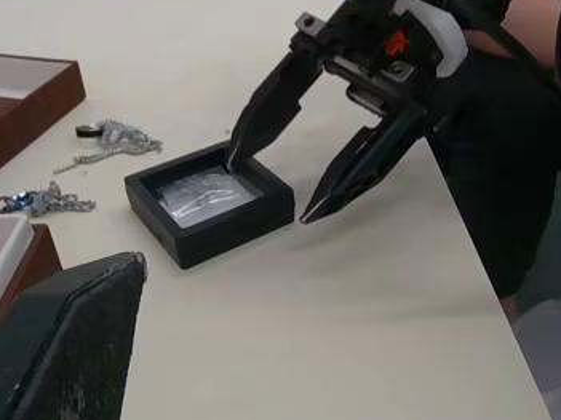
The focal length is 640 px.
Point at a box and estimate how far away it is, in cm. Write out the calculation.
Location: (269, 208)
Edges: (148, 227), (272, 172)
Apparent size = sqrt((272 - 148)^2 + (227 - 172)^2) = 136 px
Physical size: about 7.1 cm
Depth = focal length * physical size / apparent size = 640 * 7.1 / 136 = 33.4 cm
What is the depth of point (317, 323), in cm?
27.9
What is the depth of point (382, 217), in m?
0.34
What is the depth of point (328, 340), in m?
0.27
